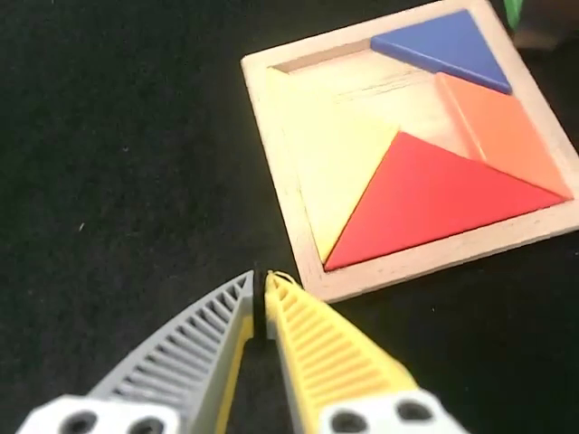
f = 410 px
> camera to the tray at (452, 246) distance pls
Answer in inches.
Depth: 6.5 in.
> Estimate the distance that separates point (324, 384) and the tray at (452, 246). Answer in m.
Close to 0.103 m.
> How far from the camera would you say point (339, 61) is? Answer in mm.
Maybe 200 mm.
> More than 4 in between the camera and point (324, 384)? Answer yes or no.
no
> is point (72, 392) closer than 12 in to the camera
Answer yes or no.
yes
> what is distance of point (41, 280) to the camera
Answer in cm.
The depth is 18.1 cm.
